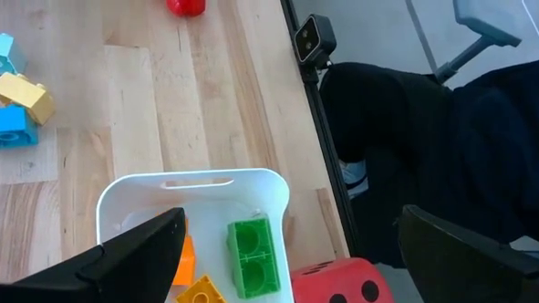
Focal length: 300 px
Pushing the orange block located at (x=186, y=267) away from the red block located at (x=343, y=296): left or right, camera view?
Left
After a horizontal flip of the picture, which one should I tell a viewer is the leftmost, the red block located at (x=343, y=296) or the green block located at (x=255, y=275)?
The red block
In an upside-down mirrored copy of this picture, flipped only top to bottom, which half holds the orange block located at (x=186, y=267): right or left?
Left
